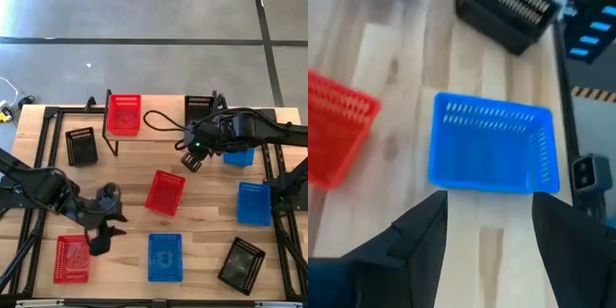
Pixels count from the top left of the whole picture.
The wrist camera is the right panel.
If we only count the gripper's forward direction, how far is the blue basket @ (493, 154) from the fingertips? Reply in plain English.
Only counting the approach direction, the blue basket @ (493, 154) is forward of the fingertip plane by 27.2 centimeters.
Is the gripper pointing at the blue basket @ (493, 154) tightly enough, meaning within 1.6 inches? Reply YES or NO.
NO.
